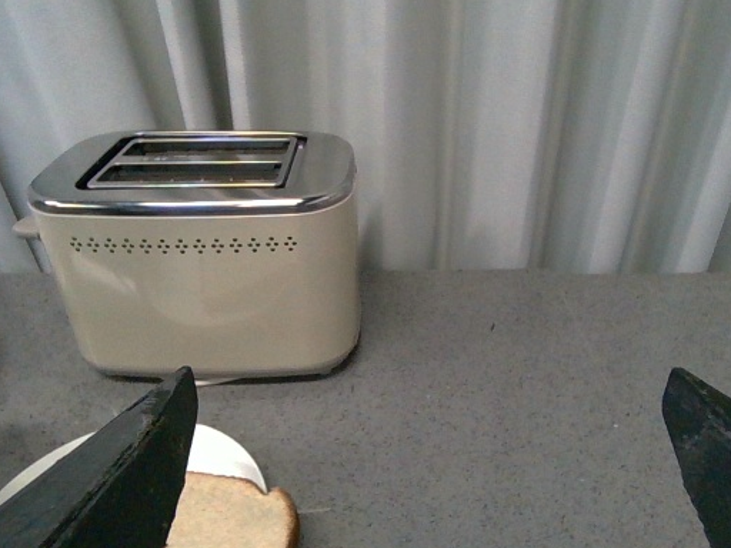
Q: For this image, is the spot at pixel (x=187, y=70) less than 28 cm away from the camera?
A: no
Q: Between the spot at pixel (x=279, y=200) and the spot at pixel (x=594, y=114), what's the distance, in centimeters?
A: 38.6 cm
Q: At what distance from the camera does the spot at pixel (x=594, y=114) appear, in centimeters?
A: 60.4 cm
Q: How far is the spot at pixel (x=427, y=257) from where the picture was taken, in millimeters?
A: 698 mm
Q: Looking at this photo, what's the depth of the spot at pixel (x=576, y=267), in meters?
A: 0.695 m
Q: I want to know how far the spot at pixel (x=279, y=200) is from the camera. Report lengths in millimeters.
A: 408 mm
